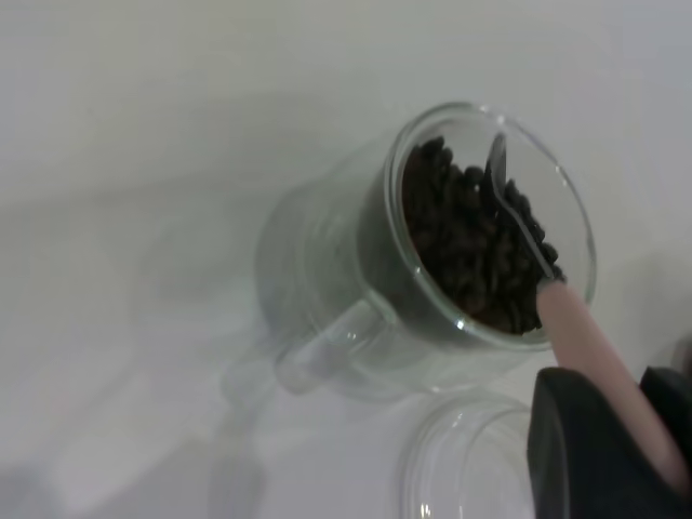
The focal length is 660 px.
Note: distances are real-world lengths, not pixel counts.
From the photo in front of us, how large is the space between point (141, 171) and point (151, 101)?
0.104ft

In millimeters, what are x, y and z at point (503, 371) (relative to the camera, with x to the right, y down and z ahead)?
(68, 47, 302)

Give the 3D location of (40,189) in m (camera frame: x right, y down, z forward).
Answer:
(-0.108, -0.027, 0.231)

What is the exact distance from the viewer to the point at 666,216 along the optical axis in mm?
404

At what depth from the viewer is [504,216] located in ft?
0.77

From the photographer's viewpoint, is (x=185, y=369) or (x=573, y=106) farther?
(x=573, y=106)

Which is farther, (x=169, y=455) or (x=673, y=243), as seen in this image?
(x=673, y=243)

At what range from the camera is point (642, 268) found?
37.6cm

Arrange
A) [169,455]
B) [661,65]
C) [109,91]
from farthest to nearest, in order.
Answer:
[661,65], [109,91], [169,455]

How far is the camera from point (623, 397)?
10.9 centimetres

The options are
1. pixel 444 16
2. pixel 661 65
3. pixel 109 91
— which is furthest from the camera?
pixel 661 65

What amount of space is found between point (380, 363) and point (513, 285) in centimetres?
7.3

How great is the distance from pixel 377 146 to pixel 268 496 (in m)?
0.16

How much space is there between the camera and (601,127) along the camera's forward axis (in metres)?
0.41

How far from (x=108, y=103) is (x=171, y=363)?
0.10 meters

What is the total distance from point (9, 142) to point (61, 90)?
2.9 cm

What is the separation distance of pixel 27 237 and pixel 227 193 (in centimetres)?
7.5

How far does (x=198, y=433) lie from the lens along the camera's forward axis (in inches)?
9.00

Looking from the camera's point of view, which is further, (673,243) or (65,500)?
(673,243)

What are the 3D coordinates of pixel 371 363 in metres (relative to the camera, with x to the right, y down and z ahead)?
(0.007, 0.040, 0.270)

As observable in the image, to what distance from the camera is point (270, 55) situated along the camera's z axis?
30.0 cm

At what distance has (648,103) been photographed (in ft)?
1.44

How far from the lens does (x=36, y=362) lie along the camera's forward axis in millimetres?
212
